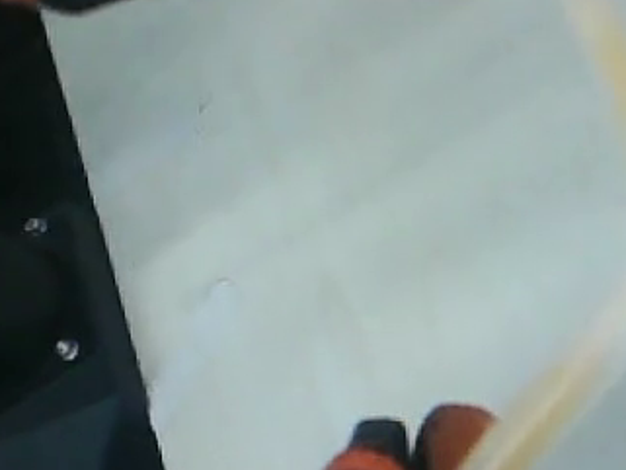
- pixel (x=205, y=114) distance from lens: 20 inches
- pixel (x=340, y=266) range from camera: 17 inches
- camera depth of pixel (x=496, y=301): 15 inches
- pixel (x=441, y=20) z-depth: 18 inches
